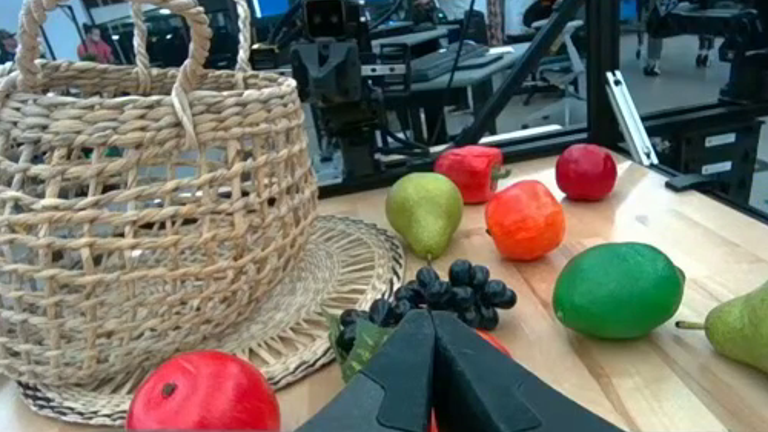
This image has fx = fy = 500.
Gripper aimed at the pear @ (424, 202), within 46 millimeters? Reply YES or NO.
NO
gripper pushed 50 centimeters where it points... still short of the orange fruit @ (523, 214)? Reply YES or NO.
NO
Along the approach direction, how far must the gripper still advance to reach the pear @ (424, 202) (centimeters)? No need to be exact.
Roughly 39 centimeters ahead of the tips.
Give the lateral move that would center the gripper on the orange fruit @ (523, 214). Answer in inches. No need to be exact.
Around 4 inches to the right.
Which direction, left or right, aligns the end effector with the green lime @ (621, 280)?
right
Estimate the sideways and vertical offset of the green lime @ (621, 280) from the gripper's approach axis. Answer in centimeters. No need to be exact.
Go 14 centimeters to the right and 7 centimeters down.
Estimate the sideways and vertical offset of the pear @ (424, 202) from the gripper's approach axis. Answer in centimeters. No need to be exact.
To line the gripper up with the pear @ (424, 202) in its own frame, it should move 3 centimeters to the right and 7 centimeters down.
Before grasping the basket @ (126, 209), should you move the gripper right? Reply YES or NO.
NO
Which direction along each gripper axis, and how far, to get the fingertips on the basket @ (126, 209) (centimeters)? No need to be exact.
In the end effector's own frame, reaching the basket @ (126, 209) takes a move of 18 centimeters to the left, 3 centimeters down and 22 centimeters forward.
